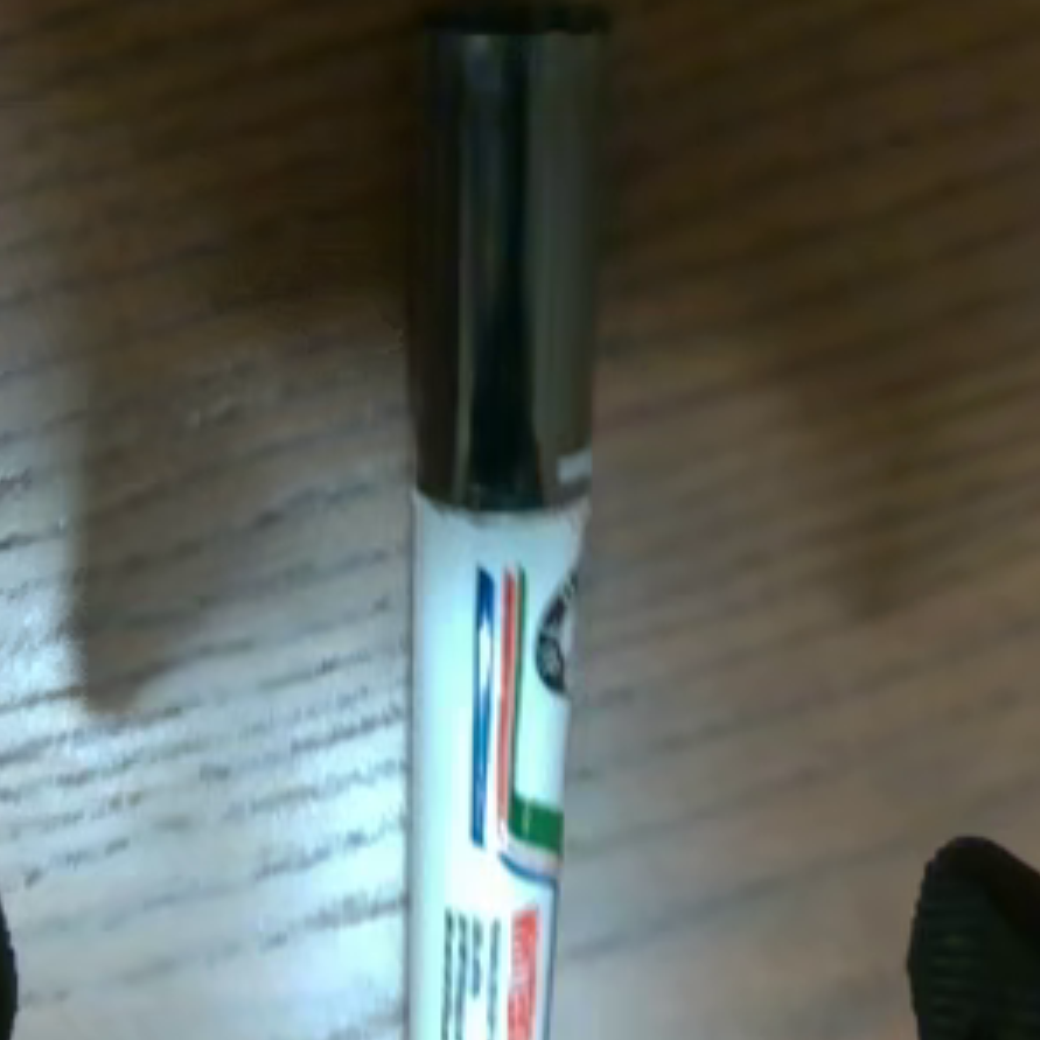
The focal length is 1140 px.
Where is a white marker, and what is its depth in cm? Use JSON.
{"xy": [512, 61], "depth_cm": 8.1}
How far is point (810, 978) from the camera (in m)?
0.14
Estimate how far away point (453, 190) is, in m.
0.09
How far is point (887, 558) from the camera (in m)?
0.11
